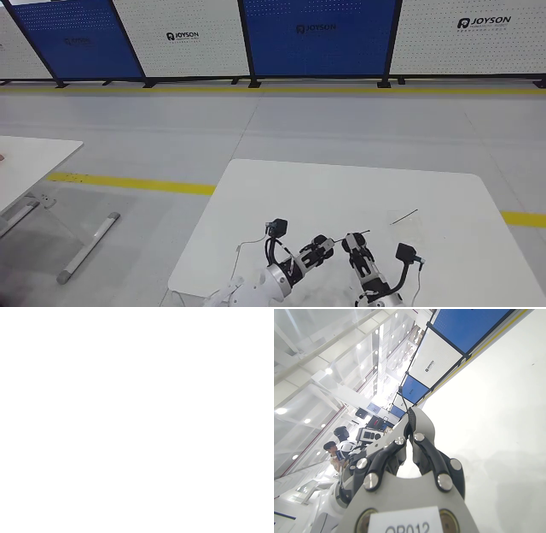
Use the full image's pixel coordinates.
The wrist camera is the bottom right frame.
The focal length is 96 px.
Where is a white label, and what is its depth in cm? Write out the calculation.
Pixel: (403, 521)
Endpoints: (369, 519), (440, 519)
Apparent size = 440 - 369 = 71 px
Actual size: about 3.4 cm
Distance = focal length * actual size / apparent size = 96 * 3.4 / 71 = 4.6 cm
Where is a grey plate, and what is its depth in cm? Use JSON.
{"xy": [406, 497], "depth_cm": 5.4}
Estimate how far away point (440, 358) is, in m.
1.982
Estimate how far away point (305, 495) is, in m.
3.636
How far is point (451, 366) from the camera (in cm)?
201.0
